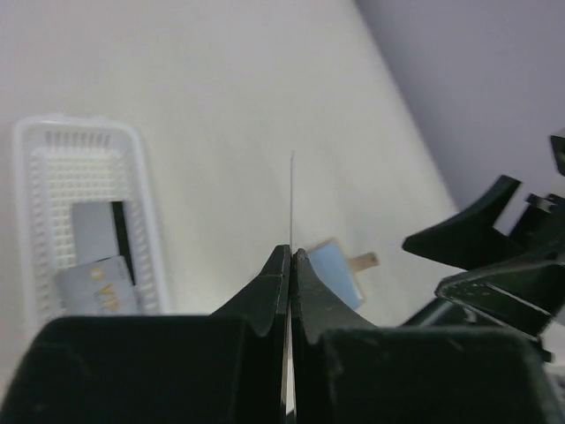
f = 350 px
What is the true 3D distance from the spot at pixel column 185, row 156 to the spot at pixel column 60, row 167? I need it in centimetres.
13.5 cm
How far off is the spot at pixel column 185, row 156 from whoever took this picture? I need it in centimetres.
42.8 cm
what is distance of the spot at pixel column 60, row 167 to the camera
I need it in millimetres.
343 mm
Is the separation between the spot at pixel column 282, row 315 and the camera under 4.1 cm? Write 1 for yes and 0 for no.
0
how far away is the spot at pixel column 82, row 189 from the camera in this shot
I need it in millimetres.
347 mm
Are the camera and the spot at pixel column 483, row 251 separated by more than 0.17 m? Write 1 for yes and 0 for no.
1
